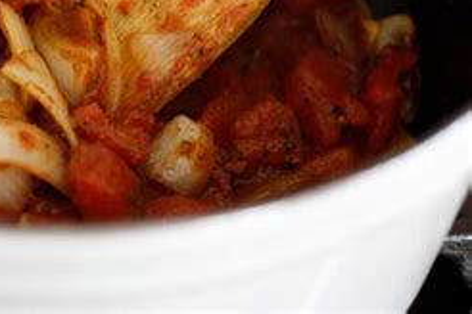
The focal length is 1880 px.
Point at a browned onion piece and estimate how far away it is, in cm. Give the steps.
Location: (70, 48)
Endpoints: (56, 4), (85, 98)
Apparent size = √((85 - 56)² + (98 - 4)²) = 98 px
Physical size ≈ 2.6 cm
Distance from the camera = focal length × physical size / apparent size = 1880 × 2.6 / 98 = 49.9 cm
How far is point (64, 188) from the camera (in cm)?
45.2
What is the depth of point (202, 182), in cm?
48.2
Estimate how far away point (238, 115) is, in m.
0.51
